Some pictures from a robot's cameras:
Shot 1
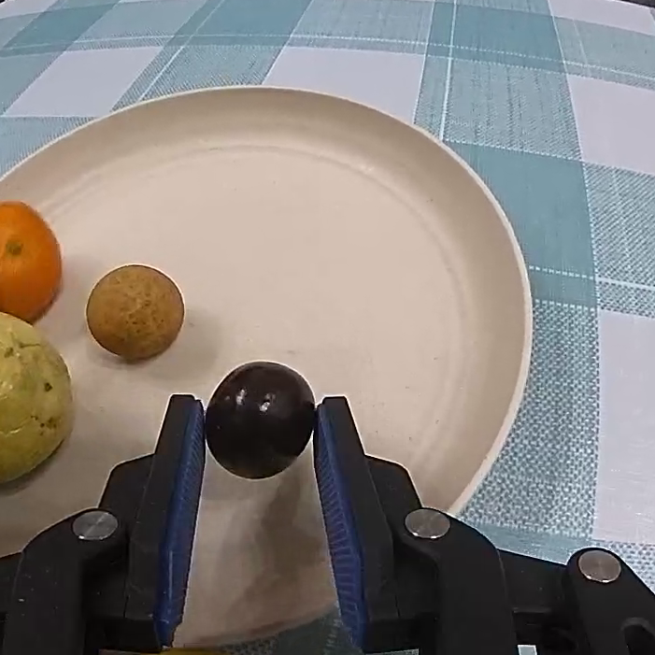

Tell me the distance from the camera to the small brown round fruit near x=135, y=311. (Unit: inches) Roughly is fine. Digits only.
7
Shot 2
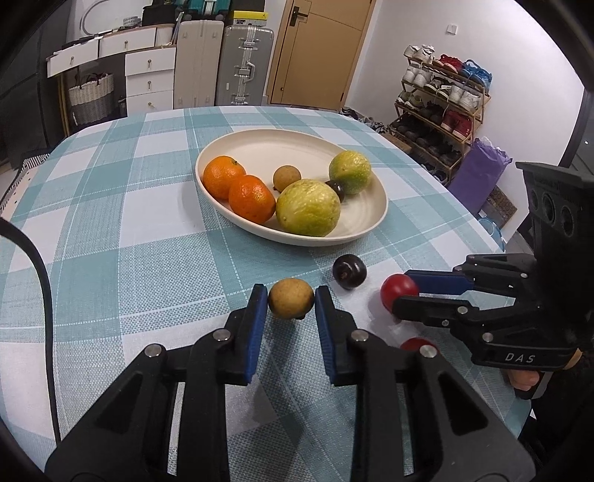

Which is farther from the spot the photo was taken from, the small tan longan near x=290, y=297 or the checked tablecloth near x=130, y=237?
checked tablecloth
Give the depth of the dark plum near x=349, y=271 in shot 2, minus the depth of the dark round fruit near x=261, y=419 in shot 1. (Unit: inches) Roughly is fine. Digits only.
2
